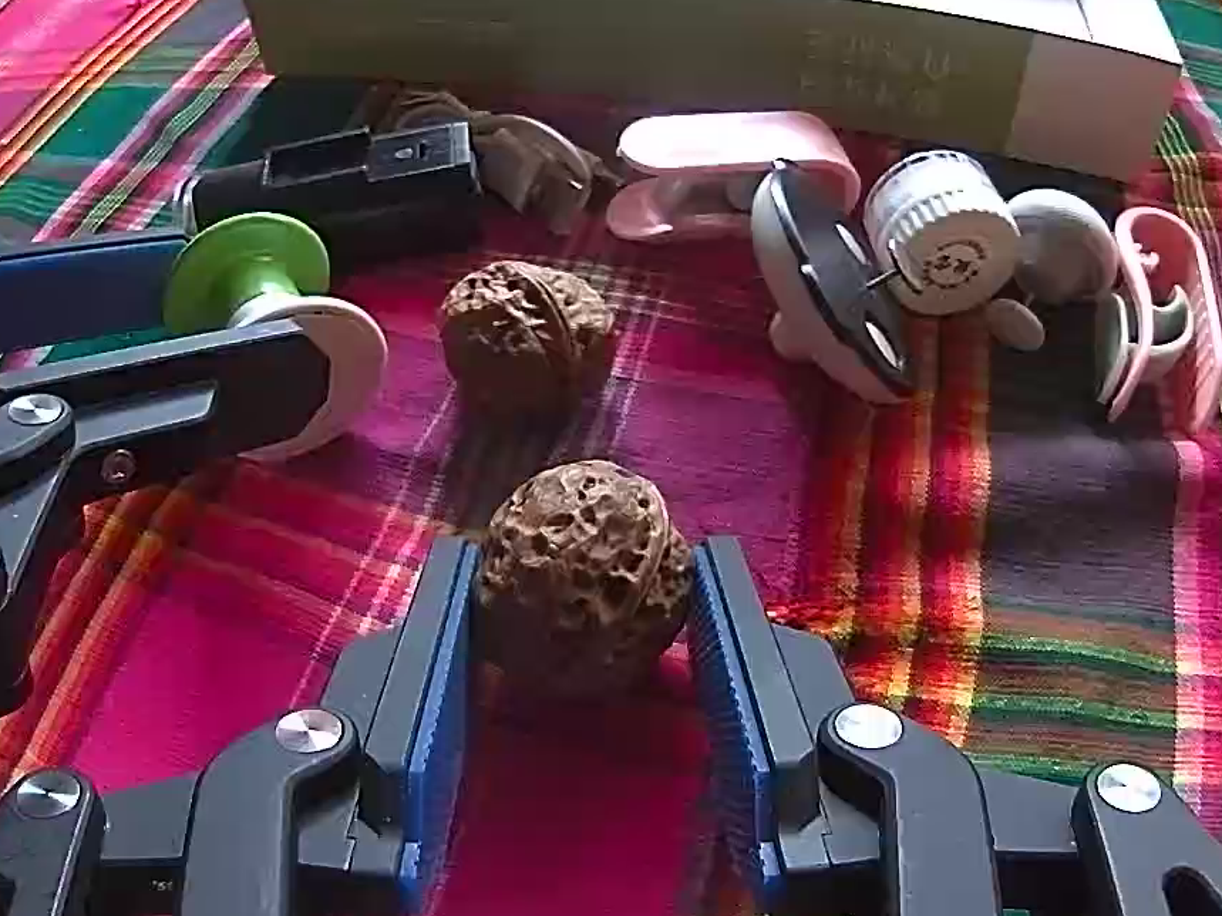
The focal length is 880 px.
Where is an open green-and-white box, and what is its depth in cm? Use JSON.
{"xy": [655, 30], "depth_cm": 19.4}
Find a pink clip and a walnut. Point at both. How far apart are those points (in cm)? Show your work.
Pink clip: pixel (726, 172), depth ≈ 16.1 cm
Walnut: pixel (579, 578), depth ≈ 10.5 cm
Offset in the image plane ≈ 6.7 cm
Depth offset = 16.1 − 10.5 = 5.6 cm
Distance = √(offset in the image plane² + depth offset²) = √(6.7² + 5.6²) = 8.7 cm
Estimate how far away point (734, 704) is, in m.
0.085
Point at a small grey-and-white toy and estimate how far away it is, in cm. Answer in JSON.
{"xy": [827, 285], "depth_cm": 12.6}
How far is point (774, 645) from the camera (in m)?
0.091
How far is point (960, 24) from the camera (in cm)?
16.7
